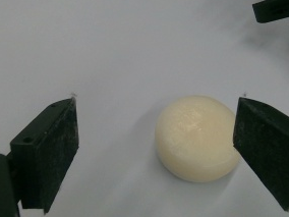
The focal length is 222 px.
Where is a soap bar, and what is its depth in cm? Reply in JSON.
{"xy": [197, 138], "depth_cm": 15.9}
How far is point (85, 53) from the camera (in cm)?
26.1
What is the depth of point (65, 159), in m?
0.084
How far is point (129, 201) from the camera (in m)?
0.167
